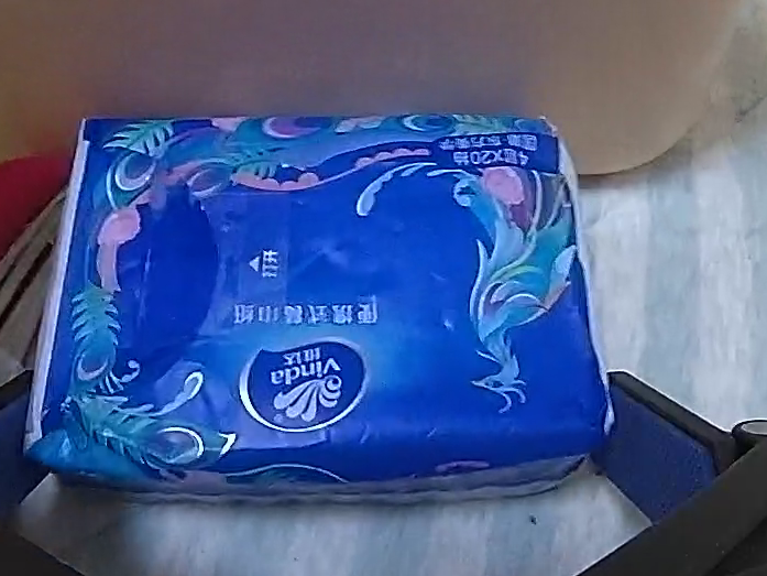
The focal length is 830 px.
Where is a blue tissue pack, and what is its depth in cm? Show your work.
Location: (284, 303)
Edge pixels: (46, 309), (587, 303)
Size in the image = sqrt((587 - 46)^2 + (309 - 303)^2) = 541 px
Actual size: about 9.2 cm
Distance from the camera = focal length * actual size / size in the image = 830 * 9.2 / 541 = 14.1 cm
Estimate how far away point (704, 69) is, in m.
0.17
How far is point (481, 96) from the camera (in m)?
0.16
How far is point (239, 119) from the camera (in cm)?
15.8
